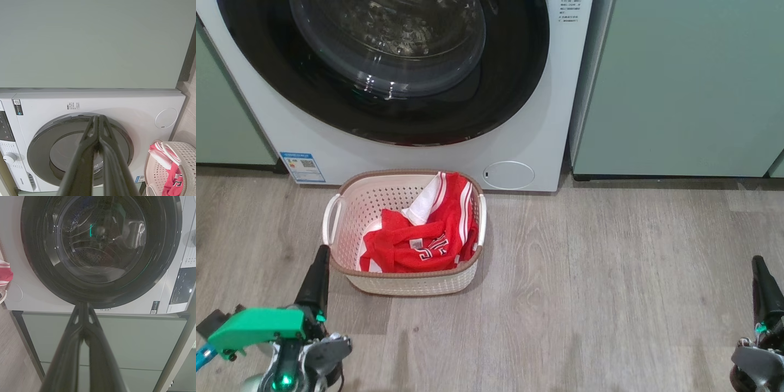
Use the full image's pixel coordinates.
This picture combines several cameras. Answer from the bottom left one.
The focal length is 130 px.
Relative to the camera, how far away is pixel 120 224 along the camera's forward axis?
46.8 cm

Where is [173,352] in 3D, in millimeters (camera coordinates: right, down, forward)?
(428, 333, 765)

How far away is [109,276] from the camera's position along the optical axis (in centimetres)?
53.5

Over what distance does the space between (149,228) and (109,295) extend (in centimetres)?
26.4

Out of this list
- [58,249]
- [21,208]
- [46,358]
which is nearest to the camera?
[21,208]

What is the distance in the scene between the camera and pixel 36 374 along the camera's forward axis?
3.217 ft

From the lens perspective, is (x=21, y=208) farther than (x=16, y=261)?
No

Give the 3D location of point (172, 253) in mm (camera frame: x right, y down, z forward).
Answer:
(237, -128, 442)

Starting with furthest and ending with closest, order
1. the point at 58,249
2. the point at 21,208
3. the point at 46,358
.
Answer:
the point at 46,358, the point at 58,249, the point at 21,208

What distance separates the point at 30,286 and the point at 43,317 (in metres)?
0.186

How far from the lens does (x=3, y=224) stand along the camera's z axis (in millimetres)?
449

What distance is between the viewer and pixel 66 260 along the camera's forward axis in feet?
1.723

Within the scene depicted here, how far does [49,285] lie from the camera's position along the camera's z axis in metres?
0.502

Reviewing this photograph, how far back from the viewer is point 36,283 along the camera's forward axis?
1.827ft

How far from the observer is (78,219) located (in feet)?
1.551

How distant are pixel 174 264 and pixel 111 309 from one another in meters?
0.299

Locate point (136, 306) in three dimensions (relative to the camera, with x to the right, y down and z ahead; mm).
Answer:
(169, 54, 591)

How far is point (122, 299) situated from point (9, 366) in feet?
2.378

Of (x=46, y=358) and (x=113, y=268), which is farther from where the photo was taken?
(x=46, y=358)

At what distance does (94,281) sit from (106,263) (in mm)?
86

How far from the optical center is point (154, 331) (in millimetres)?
674

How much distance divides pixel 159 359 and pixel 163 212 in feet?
2.454

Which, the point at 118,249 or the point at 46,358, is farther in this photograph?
the point at 46,358
